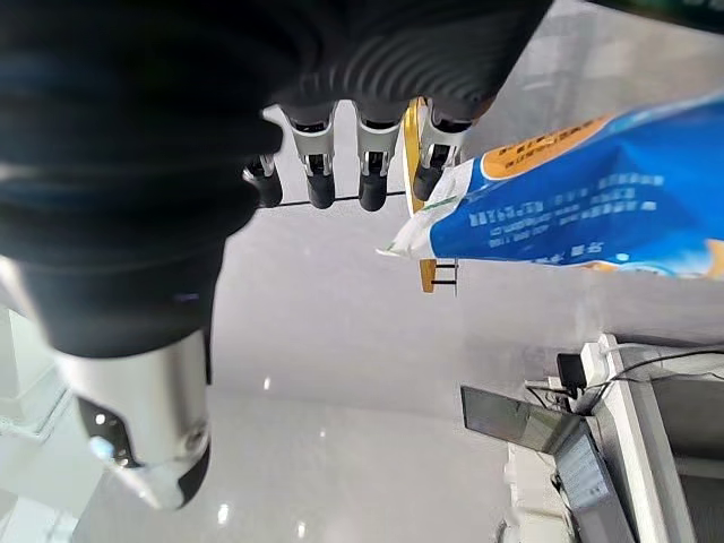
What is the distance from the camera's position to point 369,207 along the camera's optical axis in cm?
23.2

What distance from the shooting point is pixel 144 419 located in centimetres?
12.3

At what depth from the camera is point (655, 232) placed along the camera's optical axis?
117 mm

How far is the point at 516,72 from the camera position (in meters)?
0.455

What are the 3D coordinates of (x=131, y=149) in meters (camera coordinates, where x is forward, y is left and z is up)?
(0.075, 0.045, 0.029)

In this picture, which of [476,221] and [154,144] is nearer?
[154,144]

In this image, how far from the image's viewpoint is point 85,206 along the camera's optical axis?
0.081 m

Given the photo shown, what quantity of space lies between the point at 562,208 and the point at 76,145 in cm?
14.5

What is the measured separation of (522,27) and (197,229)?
95 millimetres

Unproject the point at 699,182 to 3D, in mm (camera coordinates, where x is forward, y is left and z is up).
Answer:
(102, -104, 31)

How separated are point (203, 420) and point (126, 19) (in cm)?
13.0

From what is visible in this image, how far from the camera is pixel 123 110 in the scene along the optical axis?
7.0cm

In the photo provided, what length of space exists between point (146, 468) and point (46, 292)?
8.3 cm

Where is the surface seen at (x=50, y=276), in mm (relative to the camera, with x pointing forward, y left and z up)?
(86, 71, 3)

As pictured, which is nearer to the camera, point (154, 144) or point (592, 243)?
point (154, 144)

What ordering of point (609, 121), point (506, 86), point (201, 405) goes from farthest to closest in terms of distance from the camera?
point (506, 86) > point (201, 405) > point (609, 121)

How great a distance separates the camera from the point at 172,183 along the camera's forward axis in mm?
83

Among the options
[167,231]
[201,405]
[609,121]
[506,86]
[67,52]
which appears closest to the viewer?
[67,52]

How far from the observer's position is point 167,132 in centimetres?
7.5

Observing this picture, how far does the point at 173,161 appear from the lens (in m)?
0.079

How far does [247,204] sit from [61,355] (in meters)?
0.069

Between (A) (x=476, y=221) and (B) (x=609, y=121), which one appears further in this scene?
(A) (x=476, y=221)
